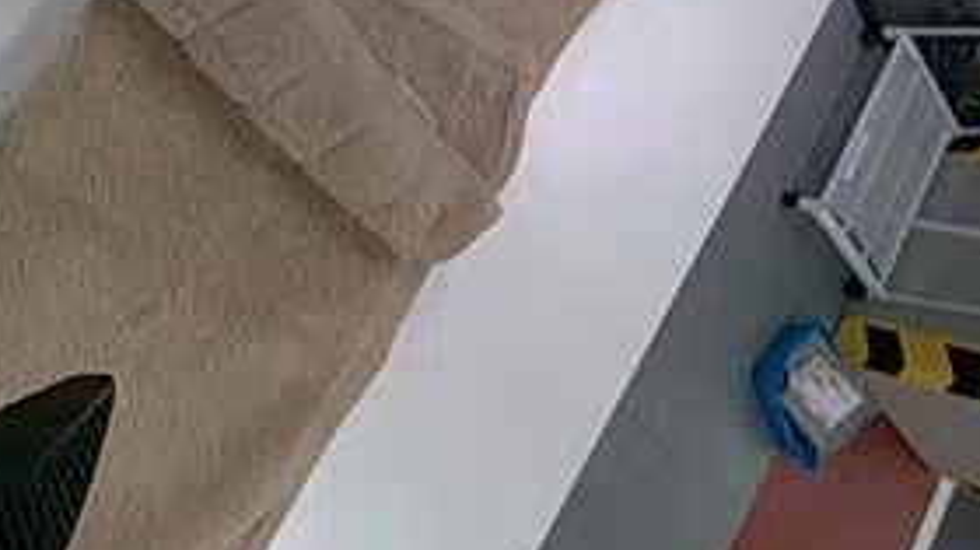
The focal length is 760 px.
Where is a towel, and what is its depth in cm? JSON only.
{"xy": [187, 236], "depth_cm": 26.3}
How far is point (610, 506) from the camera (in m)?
1.556
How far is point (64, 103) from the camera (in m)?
0.236
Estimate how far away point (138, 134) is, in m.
0.249
